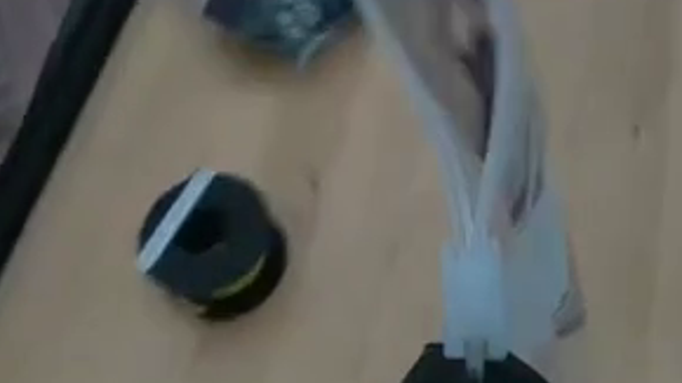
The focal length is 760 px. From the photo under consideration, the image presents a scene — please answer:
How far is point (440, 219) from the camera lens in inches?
15.36

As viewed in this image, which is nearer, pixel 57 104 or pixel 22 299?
pixel 22 299

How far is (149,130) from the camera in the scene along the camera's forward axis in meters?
0.464

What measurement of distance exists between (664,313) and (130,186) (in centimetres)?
29.5

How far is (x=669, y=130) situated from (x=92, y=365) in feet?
1.051

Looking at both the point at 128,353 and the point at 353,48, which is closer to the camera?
the point at 128,353

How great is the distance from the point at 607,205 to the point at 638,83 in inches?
3.13

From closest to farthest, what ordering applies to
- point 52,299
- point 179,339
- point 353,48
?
1. point 179,339
2. point 52,299
3. point 353,48

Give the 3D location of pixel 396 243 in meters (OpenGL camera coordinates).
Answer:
(0.029, -0.027, -0.389)

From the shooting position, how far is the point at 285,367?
1.202 ft

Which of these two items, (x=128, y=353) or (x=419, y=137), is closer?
(x=128, y=353)

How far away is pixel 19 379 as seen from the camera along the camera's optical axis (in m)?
0.396

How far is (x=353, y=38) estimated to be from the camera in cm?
46.9

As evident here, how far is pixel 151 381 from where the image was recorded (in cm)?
37.8

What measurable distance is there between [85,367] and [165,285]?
0.226 feet

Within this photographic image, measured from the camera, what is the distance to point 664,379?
0.323 metres

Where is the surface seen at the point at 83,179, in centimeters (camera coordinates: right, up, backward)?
(-14.8, 0.6, -45.5)

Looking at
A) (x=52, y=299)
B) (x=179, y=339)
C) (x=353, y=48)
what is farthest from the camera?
(x=353, y=48)

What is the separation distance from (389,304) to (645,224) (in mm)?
133

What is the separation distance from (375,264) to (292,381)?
7.1 cm

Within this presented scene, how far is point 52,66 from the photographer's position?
0.492m

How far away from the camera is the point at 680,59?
410 millimetres

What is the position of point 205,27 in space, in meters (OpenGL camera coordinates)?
(-0.084, 0.103, -0.500)
